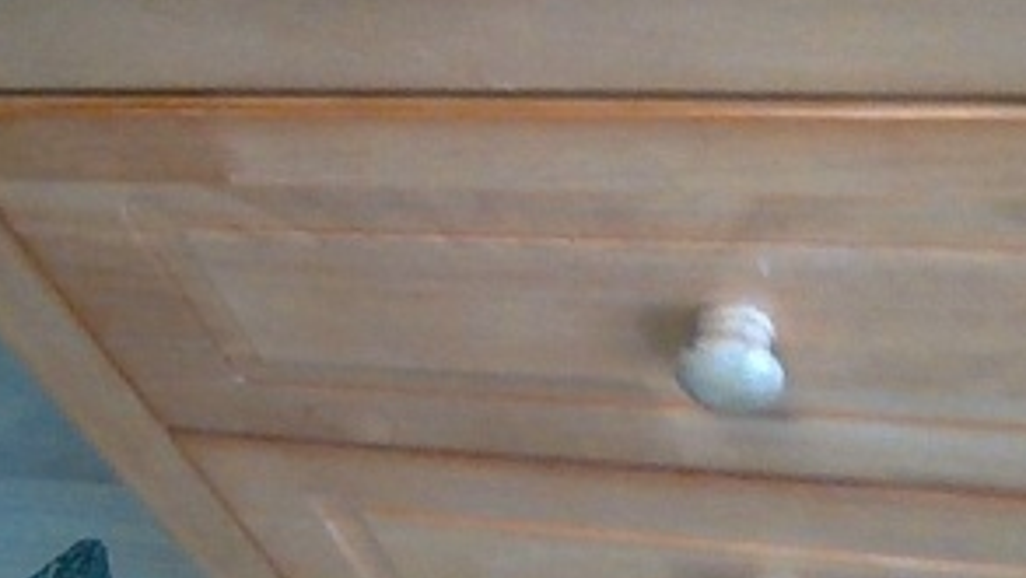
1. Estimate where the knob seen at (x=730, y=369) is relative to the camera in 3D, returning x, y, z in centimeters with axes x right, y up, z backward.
4.1, -2.3, -31.2
